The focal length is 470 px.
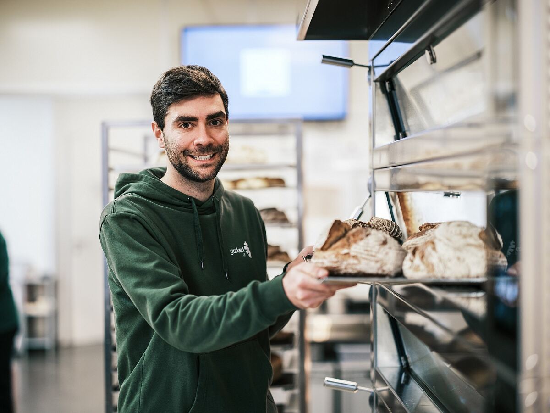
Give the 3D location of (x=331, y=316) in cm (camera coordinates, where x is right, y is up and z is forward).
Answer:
(47, -92, 397)

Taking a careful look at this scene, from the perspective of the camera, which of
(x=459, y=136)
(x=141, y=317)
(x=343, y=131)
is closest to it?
(x=459, y=136)

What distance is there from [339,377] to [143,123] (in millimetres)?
1918

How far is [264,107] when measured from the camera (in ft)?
14.6

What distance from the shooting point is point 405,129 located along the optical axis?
140 centimetres

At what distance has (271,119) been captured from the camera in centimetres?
291

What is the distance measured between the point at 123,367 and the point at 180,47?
376 centimetres

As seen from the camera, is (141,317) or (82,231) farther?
(82,231)

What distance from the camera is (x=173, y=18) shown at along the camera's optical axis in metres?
4.66

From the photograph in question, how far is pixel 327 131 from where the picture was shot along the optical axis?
470cm

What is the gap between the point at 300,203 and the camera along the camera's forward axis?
2920mm

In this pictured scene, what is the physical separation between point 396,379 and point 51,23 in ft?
16.0

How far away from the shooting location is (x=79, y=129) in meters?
4.96

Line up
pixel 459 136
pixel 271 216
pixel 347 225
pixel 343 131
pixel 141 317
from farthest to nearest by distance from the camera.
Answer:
1. pixel 343 131
2. pixel 271 216
3. pixel 141 317
4. pixel 347 225
5. pixel 459 136

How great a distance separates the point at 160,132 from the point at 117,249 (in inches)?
17.1

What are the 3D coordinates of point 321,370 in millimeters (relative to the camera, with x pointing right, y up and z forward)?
(304, -1069, 3092)

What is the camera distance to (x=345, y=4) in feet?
3.88

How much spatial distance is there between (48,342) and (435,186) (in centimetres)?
462

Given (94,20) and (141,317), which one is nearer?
(141,317)

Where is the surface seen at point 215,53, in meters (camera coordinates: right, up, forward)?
(-0.55, 1.42, 4.40)

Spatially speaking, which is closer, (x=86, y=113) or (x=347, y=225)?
(x=347, y=225)

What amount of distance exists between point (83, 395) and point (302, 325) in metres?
1.94

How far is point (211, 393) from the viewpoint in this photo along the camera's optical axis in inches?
49.8
